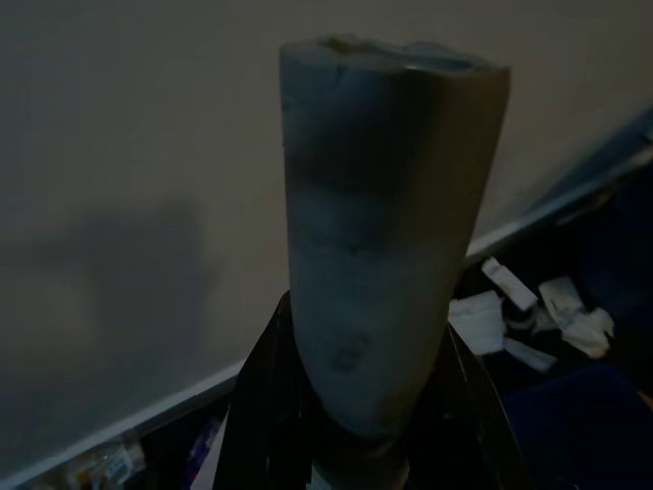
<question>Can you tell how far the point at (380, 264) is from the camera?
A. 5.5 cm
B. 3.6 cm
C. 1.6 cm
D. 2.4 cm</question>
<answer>A.</answer>
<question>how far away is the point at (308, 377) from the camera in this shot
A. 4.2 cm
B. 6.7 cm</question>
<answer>B.</answer>
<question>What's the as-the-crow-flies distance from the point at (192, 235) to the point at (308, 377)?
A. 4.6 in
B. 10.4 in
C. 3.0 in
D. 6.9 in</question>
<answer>B.</answer>
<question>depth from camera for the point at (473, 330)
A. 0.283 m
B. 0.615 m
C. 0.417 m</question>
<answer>B.</answer>
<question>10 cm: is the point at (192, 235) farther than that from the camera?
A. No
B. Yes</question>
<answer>B.</answer>
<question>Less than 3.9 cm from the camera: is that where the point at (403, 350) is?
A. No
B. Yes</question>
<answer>A.</answer>
